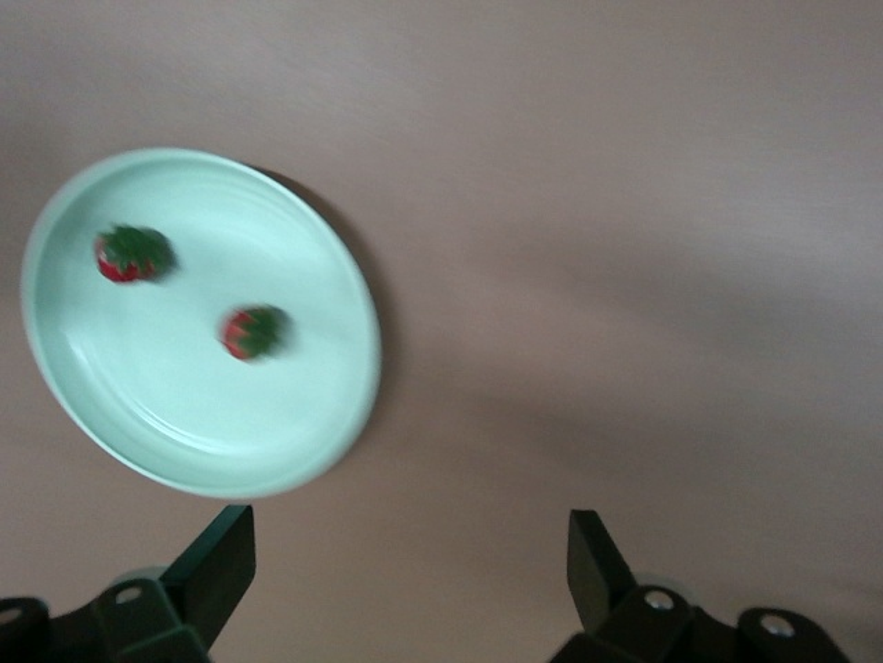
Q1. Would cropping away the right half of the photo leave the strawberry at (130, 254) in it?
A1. yes

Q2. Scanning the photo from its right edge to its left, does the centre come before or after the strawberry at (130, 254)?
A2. before

